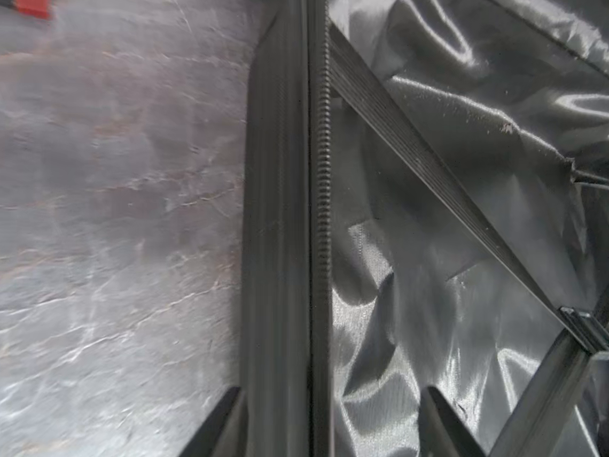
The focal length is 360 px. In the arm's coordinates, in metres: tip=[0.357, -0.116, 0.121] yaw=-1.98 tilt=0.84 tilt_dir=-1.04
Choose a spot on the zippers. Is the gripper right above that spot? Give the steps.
Zippers: pixel (325, 145)
Where the gripper would land: (327, 410)
Offset right in the image ≈ 0.000 m
Offset up in the image ≈ 0.069 m
Image right, in the arm's axes = (cos(yaw), sin(yaw)) = (cos(-1.98), sin(-1.98)) = (-0.398, -0.917)
Image up, in the arm's axes = (-sin(yaw), cos(yaw)) = (0.917, -0.398)
Move = offset right × image right + offset up × image up = 0.000 × (-0.398, -0.917) + 0.069 × (0.917, -0.398) = (0.063, -0.027) m
Goal = tip + move = (0.357, -0.116) + (0.063, -0.027) = (0.420, -0.143) m
Distance to move = √(0.063² + (-0.027)²) = 0.069 m
Lined up (within 0.02 m)? 0.069 ≥ 0.02, so no
